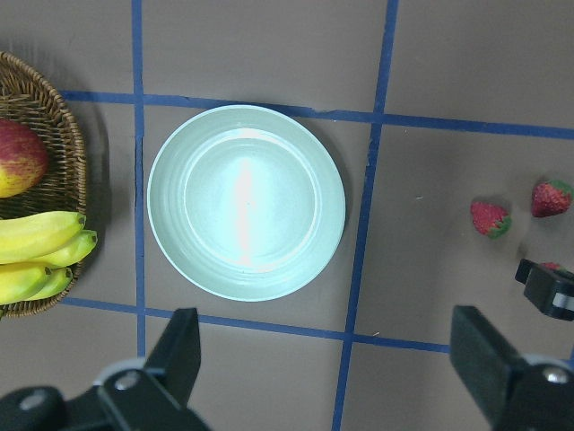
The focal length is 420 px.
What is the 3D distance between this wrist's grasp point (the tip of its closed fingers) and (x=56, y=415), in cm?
9.3

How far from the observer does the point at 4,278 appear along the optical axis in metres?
0.39

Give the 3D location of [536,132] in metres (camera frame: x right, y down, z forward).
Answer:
(0.226, -0.076, 0.391)

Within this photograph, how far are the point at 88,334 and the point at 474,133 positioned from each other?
18.97 inches

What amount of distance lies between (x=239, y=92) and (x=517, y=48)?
0.26 m

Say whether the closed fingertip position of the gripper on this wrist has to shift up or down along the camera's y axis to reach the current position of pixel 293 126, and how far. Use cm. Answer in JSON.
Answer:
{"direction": "up", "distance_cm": 12.0}

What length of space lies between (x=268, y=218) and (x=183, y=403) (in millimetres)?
313

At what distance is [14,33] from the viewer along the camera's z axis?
0.42m

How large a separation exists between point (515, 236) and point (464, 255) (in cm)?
5.2

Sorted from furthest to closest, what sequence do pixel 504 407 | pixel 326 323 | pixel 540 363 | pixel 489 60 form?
pixel 326 323 → pixel 489 60 → pixel 540 363 → pixel 504 407

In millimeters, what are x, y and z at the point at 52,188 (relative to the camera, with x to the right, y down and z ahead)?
(-258, -28, 446)

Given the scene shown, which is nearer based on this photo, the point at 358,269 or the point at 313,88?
the point at 313,88

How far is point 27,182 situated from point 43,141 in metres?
0.06

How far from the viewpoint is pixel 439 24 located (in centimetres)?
37.6

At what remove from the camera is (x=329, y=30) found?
386 millimetres

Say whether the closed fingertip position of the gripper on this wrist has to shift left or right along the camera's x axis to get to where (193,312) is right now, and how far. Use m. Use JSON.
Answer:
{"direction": "left", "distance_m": 0.044}

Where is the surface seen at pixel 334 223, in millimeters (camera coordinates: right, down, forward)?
(40, 9, 414)

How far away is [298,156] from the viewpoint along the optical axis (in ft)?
1.34

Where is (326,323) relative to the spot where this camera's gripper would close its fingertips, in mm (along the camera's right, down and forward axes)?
(23, 82, 303)

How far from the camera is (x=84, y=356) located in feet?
1.67

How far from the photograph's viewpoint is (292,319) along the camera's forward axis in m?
0.47

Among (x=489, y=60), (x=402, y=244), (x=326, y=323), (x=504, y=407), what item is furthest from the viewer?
(x=326, y=323)

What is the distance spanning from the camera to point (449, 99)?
15.39 inches

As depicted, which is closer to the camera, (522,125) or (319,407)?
(522,125)

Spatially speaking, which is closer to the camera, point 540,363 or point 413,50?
point 540,363

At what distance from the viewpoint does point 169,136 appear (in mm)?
427

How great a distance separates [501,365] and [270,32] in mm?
360
